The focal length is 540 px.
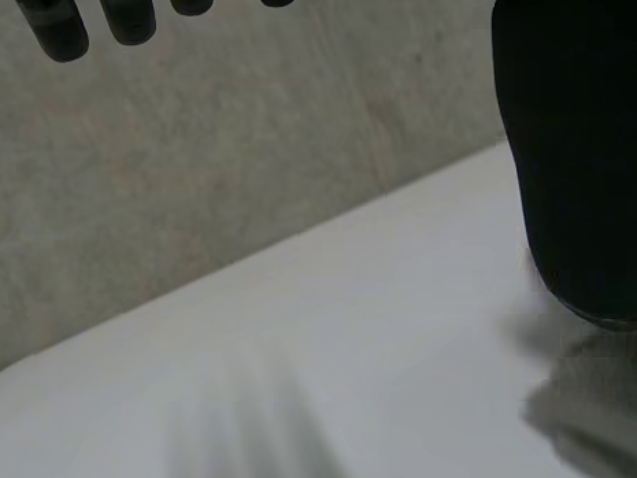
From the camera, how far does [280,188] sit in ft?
2.27

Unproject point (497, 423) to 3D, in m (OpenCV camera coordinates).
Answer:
(0.094, 0.097, 0.292)

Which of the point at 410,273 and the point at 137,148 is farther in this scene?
the point at 137,148

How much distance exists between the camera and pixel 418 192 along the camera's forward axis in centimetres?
69.3

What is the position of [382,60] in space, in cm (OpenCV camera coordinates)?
(8.3, -23.2, 68.9)

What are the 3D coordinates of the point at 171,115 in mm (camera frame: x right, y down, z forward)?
(-175, -148, 630)

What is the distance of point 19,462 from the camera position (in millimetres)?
434

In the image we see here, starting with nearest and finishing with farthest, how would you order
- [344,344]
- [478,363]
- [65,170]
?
[478,363] → [344,344] → [65,170]

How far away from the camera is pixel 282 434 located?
34.7cm

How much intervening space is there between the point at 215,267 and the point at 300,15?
0.33 m

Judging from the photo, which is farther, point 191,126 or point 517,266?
point 191,126

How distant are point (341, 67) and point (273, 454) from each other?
49.2 cm

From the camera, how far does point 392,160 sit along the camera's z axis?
72.7cm

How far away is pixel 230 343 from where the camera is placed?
0.49 meters

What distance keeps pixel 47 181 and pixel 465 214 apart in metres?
0.47

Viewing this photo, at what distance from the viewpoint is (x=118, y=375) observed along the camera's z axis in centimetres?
51.2

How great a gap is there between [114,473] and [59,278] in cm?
33.5

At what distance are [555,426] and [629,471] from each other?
1.57 inches

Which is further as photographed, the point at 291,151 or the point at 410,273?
the point at 291,151

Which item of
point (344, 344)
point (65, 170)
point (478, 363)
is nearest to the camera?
point (478, 363)

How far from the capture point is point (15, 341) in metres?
0.64

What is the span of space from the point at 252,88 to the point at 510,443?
1.649 ft

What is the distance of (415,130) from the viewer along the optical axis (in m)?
0.73
